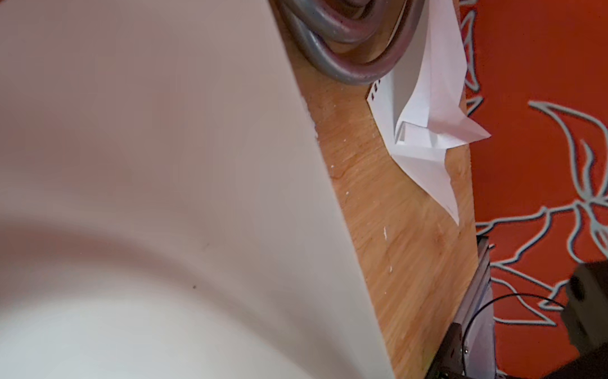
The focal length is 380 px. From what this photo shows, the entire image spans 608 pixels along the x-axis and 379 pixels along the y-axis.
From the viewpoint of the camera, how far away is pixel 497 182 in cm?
67.1

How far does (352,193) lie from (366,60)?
3.93 inches

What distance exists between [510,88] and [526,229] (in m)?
0.22

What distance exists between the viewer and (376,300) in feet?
1.08

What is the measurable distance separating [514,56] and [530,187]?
0.19m

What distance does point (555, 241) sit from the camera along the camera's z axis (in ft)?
2.14

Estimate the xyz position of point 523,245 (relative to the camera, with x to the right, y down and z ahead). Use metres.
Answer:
(0.365, 0.090, 0.680)

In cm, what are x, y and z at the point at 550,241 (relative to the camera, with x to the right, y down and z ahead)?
(39.2, 8.1, 65.5)

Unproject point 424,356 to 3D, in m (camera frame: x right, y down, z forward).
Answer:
(0.130, 0.173, 0.428)

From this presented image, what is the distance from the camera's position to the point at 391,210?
0.35 m

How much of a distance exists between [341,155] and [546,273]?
56.3 centimetres

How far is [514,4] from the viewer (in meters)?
0.58

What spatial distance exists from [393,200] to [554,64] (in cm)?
38.9

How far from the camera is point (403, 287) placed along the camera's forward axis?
378 mm

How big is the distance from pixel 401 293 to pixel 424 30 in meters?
0.22

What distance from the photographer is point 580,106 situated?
1.906 ft

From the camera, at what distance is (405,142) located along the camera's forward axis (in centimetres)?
36.3

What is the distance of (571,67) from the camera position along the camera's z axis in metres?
0.57
